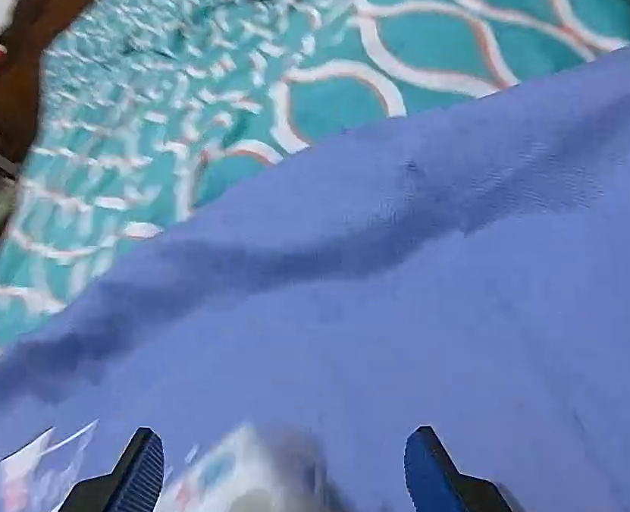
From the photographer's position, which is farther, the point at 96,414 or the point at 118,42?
the point at 118,42

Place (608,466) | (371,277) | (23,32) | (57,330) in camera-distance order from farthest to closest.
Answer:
(23,32), (57,330), (371,277), (608,466)

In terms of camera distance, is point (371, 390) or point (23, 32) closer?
point (371, 390)

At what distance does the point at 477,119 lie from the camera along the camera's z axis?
215 mm

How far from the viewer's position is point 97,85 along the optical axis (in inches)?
42.67

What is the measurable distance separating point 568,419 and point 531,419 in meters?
0.013

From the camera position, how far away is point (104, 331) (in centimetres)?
30.2

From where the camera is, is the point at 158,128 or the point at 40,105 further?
the point at 40,105

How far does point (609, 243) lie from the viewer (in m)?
0.156

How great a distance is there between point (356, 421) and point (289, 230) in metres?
0.115

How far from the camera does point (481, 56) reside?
0.299 meters

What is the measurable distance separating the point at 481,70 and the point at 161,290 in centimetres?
26.3

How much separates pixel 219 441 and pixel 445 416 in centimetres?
10.9

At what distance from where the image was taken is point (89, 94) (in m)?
1.040

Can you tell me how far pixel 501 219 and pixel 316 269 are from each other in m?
0.095

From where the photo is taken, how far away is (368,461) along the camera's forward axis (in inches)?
6.29

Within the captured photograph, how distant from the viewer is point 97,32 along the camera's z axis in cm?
142.0

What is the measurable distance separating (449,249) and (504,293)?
37mm

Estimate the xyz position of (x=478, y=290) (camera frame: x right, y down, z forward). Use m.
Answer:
(0.066, 0.012, 0.181)

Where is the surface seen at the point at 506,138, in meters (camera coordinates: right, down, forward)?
(0.091, -0.058, 0.205)

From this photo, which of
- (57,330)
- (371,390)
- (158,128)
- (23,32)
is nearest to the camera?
(371,390)

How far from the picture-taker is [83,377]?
310 millimetres

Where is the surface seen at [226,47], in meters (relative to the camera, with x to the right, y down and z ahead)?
(-0.132, -0.333, 0.679)
